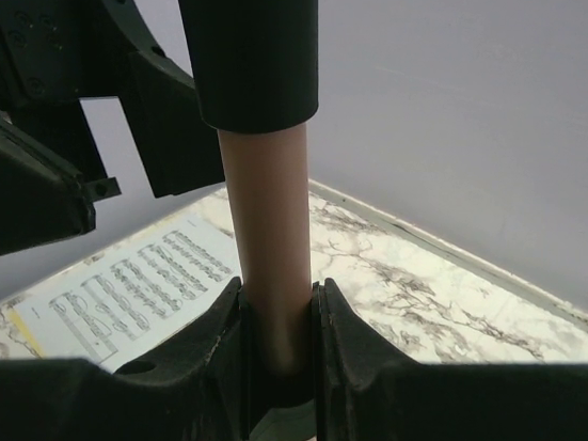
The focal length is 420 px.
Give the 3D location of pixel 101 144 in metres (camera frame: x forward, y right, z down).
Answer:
(0.660, -0.299, -0.118)

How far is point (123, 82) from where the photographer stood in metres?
0.187

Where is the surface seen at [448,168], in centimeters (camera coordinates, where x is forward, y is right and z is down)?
(58.3, 21.7, -7.3)

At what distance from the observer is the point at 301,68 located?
0.256 feet

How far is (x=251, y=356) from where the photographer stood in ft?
0.413

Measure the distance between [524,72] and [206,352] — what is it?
49.4 centimetres

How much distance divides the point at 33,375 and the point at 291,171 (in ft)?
0.203

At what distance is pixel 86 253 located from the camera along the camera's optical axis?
0.704 m

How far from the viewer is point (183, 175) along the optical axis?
0.183 metres

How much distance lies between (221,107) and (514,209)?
551mm

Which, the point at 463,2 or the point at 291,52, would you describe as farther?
the point at 463,2

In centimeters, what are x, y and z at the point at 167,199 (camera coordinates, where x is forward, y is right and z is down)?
(77.6, -23.3, -3.9)

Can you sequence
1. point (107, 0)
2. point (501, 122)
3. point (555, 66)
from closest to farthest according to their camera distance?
1. point (107, 0)
2. point (555, 66)
3. point (501, 122)

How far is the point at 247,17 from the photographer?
6.9 cm

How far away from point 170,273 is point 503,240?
1.572 ft

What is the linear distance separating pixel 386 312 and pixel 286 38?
50.3 cm

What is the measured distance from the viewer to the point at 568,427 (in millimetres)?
30

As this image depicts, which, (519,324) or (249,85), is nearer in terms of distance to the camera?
(249,85)

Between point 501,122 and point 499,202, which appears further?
point 499,202

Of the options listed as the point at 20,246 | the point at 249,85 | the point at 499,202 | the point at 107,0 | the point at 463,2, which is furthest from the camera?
the point at 499,202

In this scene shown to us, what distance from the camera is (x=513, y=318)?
20.33 inches

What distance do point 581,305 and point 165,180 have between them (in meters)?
0.566

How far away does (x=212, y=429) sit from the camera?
7.4 cm
